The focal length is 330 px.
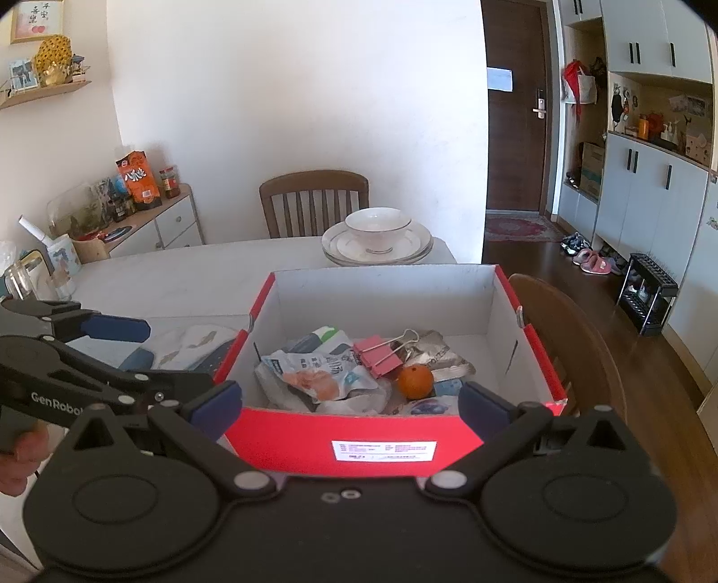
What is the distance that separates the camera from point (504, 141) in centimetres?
245.2

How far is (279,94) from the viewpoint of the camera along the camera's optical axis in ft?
3.575

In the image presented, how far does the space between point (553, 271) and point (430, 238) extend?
187.6 centimetres

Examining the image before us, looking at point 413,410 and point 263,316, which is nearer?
point 413,410

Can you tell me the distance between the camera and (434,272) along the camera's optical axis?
1.259 feet

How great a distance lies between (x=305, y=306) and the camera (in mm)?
424

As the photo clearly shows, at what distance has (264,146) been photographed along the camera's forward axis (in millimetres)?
1218

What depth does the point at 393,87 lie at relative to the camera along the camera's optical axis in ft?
3.456

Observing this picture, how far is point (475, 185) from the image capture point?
4.090 ft

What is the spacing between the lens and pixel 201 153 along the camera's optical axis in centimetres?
123.7

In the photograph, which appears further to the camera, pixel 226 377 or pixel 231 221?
pixel 231 221

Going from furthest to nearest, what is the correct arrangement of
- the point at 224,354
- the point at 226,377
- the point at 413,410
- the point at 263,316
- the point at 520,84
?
the point at 520,84 → the point at 224,354 → the point at 263,316 → the point at 413,410 → the point at 226,377

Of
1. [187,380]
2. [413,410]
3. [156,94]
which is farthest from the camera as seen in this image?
[156,94]

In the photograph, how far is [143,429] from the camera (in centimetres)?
7.2

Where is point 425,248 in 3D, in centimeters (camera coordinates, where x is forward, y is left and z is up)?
(55.0, -12.4, 9.9)

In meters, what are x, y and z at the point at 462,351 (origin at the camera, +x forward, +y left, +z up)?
(0.406, -0.140, -0.057)

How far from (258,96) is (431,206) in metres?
0.846

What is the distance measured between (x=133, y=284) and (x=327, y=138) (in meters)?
0.905

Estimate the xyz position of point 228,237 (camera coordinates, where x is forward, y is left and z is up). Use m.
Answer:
(1.464, 0.579, 0.327)

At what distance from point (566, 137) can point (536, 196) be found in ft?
2.222

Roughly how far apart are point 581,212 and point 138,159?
295.2 centimetres

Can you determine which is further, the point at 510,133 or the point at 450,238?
the point at 510,133

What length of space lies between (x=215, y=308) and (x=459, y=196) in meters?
1.103
